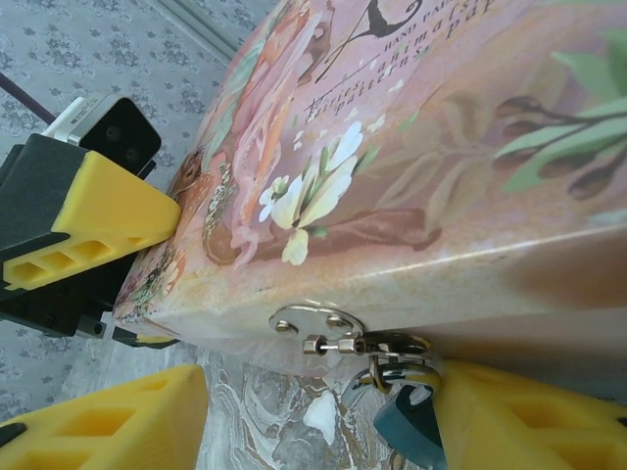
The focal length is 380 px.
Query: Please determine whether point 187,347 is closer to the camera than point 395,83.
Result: no
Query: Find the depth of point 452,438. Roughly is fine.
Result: The depth is 8 cm.
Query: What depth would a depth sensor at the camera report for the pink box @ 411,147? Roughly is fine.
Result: About 6 cm from the camera.
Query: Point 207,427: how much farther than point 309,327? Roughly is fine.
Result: I'd say 15 cm.
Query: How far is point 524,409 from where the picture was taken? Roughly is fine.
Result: Estimated at 7 cm.
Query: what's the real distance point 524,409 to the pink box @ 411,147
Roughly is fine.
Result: Best guess: 5 cm.
